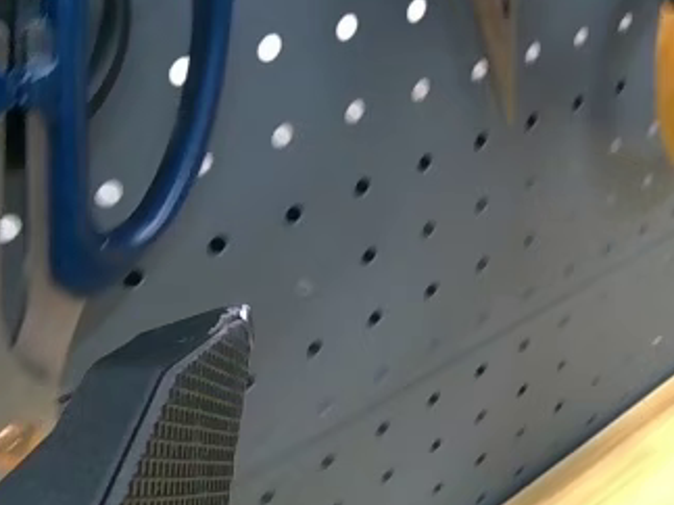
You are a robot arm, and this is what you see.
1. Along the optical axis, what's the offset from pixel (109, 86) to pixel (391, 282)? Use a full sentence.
The offset in depth of pixel (391, 282) relative to pixel (109, 86) is 8.6 centimetres.
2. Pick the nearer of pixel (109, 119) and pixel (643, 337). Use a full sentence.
Comparing pixel (109, 119) with pixel (643, 337), the nearer to the camera is pixel (109, 119).
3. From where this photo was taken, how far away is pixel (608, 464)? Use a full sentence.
From the look of it, pixel (608, 464) is 35.7 centimetres from the camera.
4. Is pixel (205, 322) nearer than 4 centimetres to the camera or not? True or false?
false
